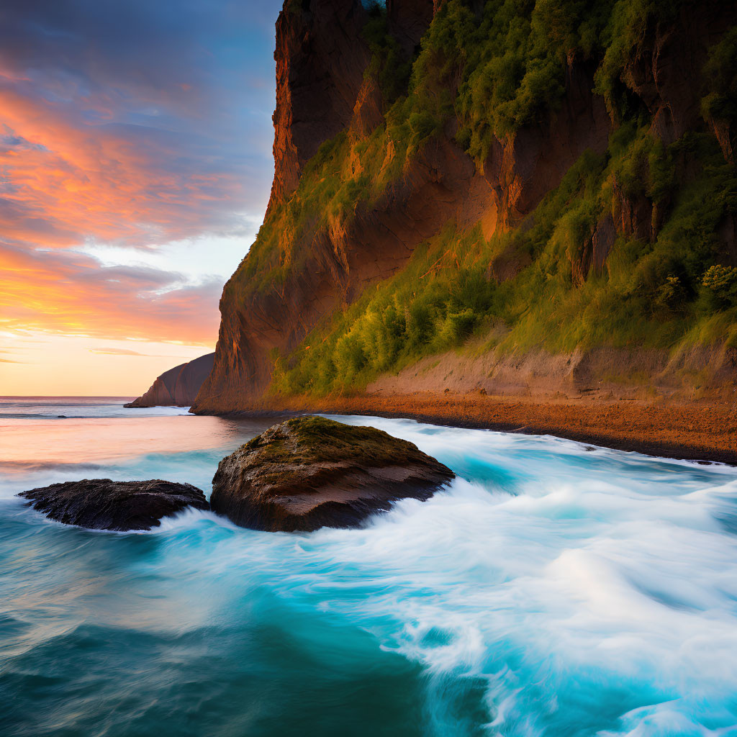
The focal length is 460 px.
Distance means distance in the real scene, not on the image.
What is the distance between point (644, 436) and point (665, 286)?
3858mm

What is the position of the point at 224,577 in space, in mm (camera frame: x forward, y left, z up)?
(4188, 1326, -1922)

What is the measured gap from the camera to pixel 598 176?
14.4m

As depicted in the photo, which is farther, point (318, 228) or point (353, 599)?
point (318, 228)

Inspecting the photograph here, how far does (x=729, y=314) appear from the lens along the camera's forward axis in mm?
9562

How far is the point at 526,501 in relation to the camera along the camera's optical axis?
6.57 metres

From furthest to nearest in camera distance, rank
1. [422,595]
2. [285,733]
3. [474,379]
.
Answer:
[474,379]
[422,595]
[285,733]

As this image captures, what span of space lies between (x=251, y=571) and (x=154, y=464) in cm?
668

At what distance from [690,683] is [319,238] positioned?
26.4 metres

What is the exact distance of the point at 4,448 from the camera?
42.9 feet

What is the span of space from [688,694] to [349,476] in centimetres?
388

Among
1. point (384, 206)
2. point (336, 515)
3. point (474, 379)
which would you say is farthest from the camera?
point (384, 206)

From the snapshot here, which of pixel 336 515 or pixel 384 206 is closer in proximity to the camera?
pixel 336 515

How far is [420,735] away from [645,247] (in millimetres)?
12865

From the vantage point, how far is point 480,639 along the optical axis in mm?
3043

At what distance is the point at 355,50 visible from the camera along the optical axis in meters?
26.1

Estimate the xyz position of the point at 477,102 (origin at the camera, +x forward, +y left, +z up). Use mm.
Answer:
(17859, -4275, 10426)

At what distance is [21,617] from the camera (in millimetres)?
3391

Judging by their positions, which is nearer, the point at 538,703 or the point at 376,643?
the point at 538,703

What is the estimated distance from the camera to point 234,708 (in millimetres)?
2418

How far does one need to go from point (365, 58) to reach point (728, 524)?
28.6 m

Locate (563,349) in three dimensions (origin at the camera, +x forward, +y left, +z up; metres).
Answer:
(12.50, -5.36, 0.52)

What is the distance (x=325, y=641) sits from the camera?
3125mm
